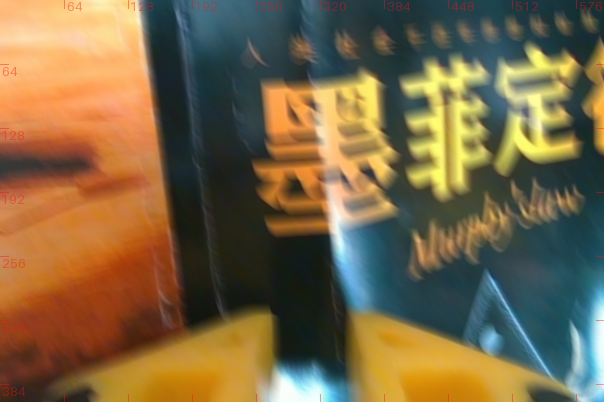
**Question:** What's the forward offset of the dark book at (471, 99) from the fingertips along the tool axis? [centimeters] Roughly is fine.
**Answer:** 3cm.

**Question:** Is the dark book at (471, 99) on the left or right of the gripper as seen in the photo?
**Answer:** Right.

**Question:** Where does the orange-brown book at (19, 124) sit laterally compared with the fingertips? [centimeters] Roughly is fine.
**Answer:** 4cm left.

